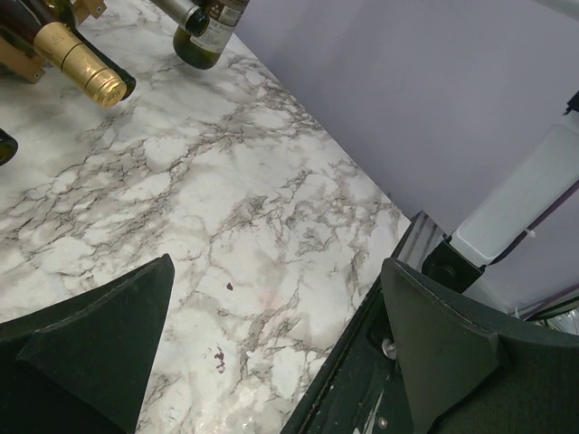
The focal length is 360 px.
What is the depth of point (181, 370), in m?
0.32
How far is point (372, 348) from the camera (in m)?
0.47
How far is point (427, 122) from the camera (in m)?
0.70
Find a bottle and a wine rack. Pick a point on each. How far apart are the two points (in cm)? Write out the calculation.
Bottle: pixel (29, 18), depth ≈ 25.8 cm
Wine rack: pixel (27, 67), depth ≈ 38.0 cm
Offset in the image plane ≈ 9.6 cm
Depth offset = 38.0 - 25.8 = 12.2 cm
Distance = √(offset in the image plane² + depth offset²) = √(9.6² + 12.2²) = 15.5 cm
